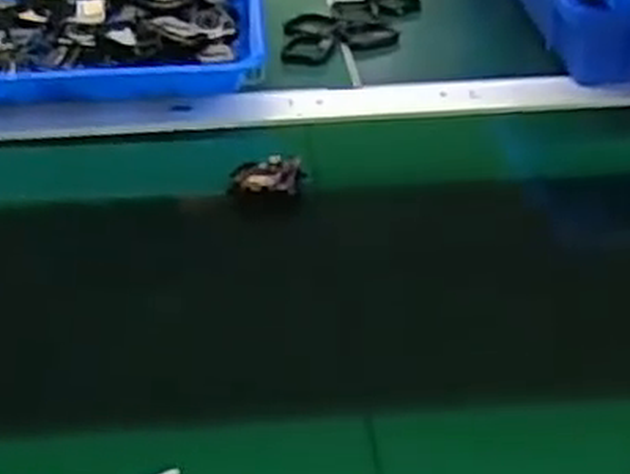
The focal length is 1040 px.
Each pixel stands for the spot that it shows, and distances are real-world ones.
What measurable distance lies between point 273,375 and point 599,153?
0.286m

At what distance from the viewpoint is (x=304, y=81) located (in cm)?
80.2

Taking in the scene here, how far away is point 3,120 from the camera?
2.316ft

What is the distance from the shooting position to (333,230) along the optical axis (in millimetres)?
765

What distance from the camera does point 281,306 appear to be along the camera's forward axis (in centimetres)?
75.7

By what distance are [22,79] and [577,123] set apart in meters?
0.393

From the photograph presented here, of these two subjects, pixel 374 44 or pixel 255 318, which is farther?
pixel 374 44

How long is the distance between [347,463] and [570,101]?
1.280ft

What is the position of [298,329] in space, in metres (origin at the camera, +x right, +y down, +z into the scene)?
(-0.012, 0.069, 0.769)

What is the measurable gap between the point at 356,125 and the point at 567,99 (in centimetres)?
15.3

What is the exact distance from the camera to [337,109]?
74.7 centimetres

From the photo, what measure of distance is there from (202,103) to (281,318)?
6.51 inches

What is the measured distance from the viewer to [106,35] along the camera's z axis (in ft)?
2.413

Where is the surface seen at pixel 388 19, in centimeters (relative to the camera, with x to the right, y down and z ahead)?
(6.1, -18.1, 87.8)

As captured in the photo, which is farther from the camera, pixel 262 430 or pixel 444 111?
pixel 444 111

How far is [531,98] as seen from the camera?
0.756 m

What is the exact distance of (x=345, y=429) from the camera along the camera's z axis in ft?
1.604

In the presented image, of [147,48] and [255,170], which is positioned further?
[147,48]

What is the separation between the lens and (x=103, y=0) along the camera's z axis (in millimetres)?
840

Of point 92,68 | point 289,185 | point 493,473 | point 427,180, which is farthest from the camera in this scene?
point 427,180

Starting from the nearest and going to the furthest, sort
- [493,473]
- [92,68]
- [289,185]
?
[493,473], [289,185], [92,68]

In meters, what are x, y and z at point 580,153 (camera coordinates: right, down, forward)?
(0.193, -0.061, 0.768)

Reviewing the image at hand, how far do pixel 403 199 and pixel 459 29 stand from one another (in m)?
0.444
